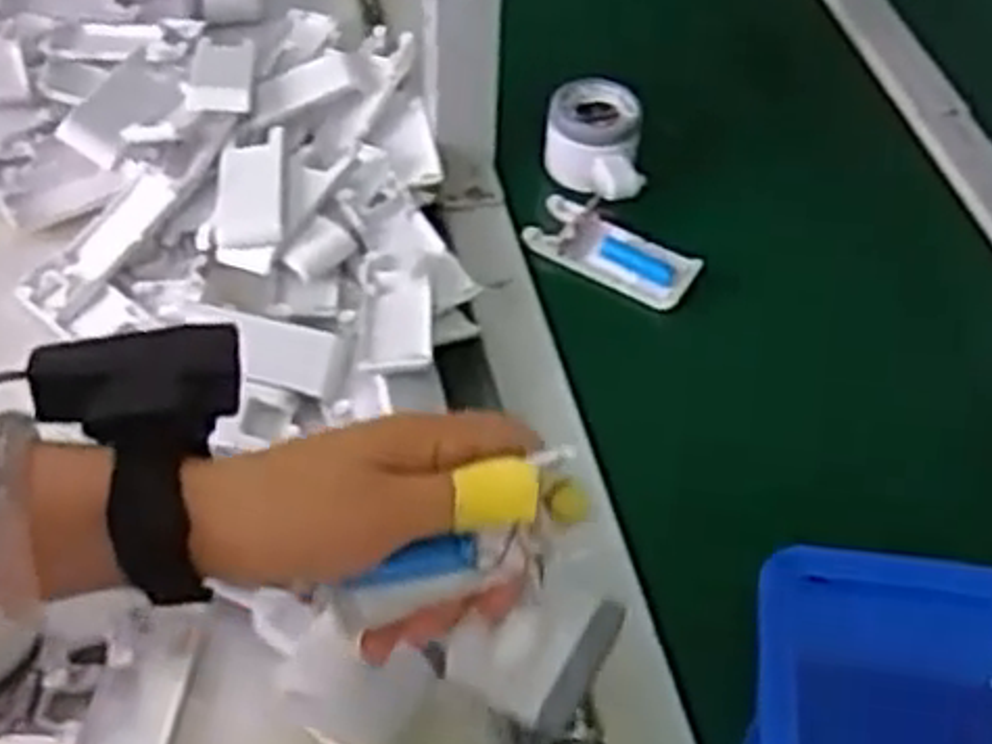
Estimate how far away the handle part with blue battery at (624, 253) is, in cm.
80.2
